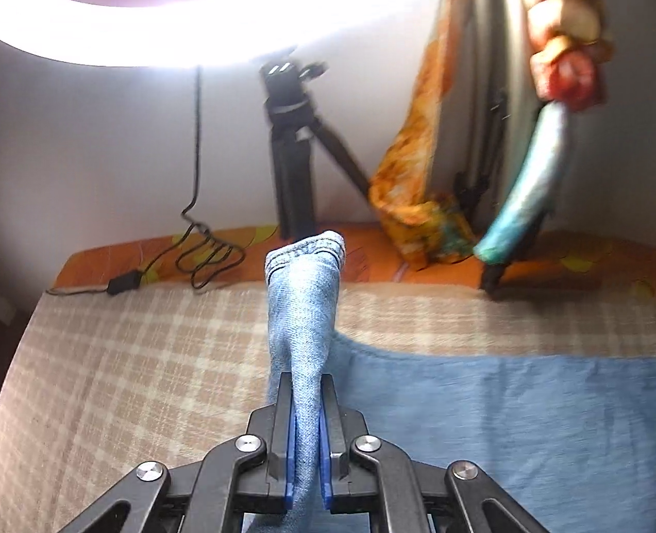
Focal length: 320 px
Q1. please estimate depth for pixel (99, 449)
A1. Roughly 216 mm.

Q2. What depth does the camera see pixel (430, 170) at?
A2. It's roughly 239 mm from the lens.

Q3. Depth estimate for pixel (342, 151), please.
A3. It's roughly 234 mm from the lens.

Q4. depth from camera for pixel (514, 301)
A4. I'd estimate 250 mm.

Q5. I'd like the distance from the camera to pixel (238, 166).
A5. I'd estimate 299 mm.

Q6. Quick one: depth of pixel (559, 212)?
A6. Somewhere near 283 mm.

